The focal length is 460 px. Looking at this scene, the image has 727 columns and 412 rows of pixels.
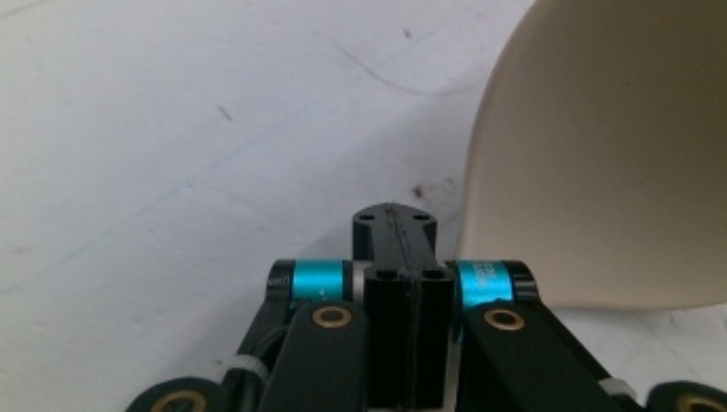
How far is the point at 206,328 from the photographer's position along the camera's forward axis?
9.9 cm

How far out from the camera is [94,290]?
0.098m

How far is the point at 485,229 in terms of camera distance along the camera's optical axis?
9.9 cm

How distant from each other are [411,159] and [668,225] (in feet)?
0.204

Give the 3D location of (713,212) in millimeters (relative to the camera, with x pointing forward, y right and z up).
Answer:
(100, 74, -1)

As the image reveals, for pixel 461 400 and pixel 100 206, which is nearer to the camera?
pixel 461 400

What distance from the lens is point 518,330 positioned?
6.8 centimetres

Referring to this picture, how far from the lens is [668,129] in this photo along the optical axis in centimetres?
9.6

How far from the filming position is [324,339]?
6.5cm

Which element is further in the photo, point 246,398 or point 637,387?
point 637,387

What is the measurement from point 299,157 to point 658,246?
8.7cm

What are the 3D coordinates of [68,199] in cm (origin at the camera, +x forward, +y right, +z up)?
(10.7, -7.1, 0.2)

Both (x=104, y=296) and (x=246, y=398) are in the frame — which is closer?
(x=246, y=398)

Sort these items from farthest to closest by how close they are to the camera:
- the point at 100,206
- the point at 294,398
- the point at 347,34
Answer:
the point at 347,34, the point at 100,206, the point at 294,398

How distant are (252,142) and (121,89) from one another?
1.54 inches

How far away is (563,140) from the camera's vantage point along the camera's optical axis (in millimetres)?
97

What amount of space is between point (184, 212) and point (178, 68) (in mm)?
46

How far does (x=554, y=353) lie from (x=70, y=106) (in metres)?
0.126

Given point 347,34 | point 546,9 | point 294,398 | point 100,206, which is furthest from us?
point 347,34

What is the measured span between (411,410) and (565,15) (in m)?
0.078

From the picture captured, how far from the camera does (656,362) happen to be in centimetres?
11.3

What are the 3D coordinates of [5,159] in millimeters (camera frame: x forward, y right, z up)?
(109, -88, 11)

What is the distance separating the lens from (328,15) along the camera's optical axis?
149 millimetres
